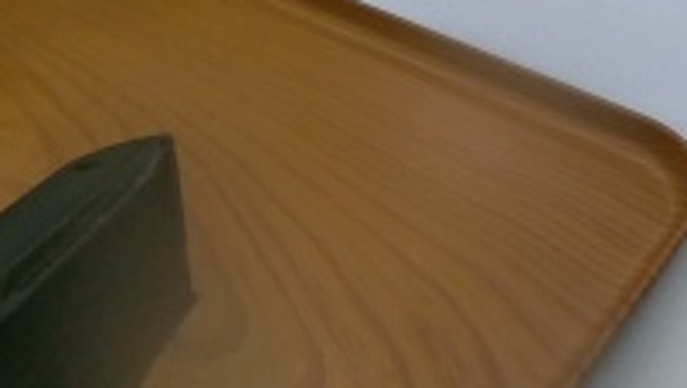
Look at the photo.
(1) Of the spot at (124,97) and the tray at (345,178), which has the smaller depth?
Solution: The tray at (345,178), by the look of it.
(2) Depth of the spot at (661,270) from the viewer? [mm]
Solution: Its depth is about 195 mm.
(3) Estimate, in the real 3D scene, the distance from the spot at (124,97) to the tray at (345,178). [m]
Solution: They're about 0.10 m apart.
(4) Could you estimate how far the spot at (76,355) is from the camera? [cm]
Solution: It's 7 cm away.
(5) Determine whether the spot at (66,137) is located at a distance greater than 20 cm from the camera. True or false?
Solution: True.
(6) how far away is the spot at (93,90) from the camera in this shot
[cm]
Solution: Somewhere near 30 cm.
